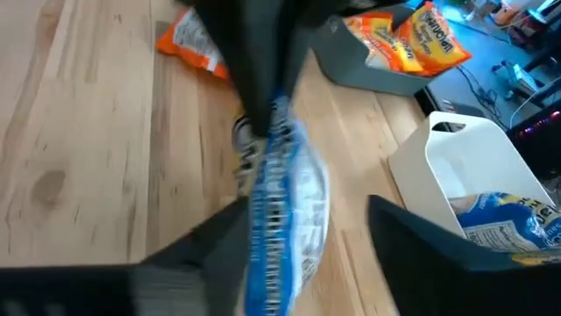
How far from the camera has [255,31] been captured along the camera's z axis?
12.3 centimetres

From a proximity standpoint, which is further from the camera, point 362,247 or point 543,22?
point 543,22

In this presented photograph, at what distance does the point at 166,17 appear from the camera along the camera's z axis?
34.6 centimetres

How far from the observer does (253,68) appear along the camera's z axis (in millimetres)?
130

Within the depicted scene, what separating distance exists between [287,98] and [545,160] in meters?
2.946

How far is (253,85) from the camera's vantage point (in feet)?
0.441

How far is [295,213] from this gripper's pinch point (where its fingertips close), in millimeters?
35

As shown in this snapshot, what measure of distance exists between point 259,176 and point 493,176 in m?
0.362

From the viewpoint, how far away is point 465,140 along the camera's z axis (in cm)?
38.1

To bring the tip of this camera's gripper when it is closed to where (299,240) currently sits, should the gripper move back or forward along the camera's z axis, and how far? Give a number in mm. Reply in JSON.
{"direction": "forward", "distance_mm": 37}

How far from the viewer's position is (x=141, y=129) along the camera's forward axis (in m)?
0.257

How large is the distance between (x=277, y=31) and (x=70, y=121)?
20.2cm

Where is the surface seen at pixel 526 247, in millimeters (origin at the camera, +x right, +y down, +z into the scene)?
(204, 76, 239)

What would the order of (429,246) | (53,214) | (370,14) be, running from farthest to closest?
(370,14) > (53,214) > (429,246)

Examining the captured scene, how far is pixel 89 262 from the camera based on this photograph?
19.1cm

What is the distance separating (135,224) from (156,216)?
0.016 meters

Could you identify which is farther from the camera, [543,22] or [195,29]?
[543,22]

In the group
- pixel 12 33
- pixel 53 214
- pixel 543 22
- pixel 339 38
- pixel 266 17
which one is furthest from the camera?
pixel 543 22

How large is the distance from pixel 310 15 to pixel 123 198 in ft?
0.628

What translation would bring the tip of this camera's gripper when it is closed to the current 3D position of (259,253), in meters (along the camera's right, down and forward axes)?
(-0.023, 0.028, 0.028)

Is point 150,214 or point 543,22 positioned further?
point 543,22

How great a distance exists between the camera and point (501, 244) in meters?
0.251

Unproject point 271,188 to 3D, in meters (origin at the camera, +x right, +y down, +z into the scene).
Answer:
(-0.007, 0.015, 0.141)

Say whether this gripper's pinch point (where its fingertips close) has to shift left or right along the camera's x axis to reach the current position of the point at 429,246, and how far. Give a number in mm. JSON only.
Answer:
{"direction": "right", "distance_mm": 24}

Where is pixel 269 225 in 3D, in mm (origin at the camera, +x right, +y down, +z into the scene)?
(-8, 33, 138)

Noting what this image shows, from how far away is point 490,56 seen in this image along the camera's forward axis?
3.414 metres

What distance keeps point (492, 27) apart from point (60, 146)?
17.183 ft
